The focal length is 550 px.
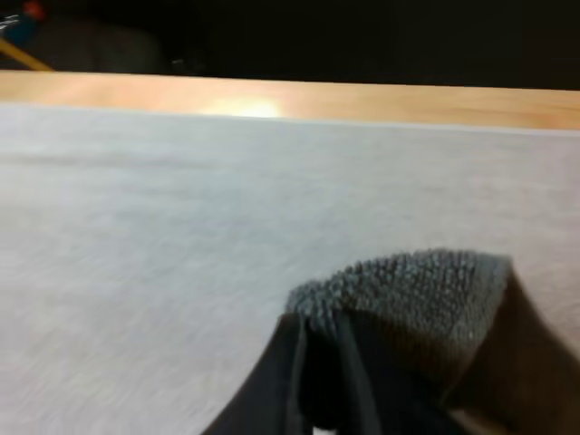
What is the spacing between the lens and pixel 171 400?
0.485 metres

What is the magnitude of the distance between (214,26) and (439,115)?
0.704m

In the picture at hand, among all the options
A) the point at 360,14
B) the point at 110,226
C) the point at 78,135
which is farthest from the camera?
the point at 360,14

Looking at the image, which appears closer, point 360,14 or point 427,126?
point 427,126

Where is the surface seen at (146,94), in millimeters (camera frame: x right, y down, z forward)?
(-186, -163, 688)

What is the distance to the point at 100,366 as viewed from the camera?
1.695ft

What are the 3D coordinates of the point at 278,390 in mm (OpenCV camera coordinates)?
(-3, 24, 80)

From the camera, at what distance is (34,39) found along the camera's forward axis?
1346 mm

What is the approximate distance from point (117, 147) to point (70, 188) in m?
0.072

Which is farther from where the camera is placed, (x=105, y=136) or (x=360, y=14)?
(x=360, y=14)

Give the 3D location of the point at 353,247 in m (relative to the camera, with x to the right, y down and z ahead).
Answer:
(0.054, 0.021, 0.517)

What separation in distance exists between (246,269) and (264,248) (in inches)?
1.06

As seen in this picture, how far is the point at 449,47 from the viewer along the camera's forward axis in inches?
31.51

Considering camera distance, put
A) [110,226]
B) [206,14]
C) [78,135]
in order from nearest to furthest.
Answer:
[110,226], [78,135], [206,14]

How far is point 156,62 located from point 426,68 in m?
0.645

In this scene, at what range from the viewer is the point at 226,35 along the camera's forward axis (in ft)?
3.640

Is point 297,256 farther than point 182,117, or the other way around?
point 182,117

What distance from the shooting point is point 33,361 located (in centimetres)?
53.7

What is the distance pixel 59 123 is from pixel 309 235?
0.376 metres

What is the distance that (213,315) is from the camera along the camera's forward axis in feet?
1.691

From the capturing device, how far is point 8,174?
2.211 feet

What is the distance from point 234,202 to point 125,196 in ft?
0.428

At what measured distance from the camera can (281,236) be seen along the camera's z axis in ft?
1.773
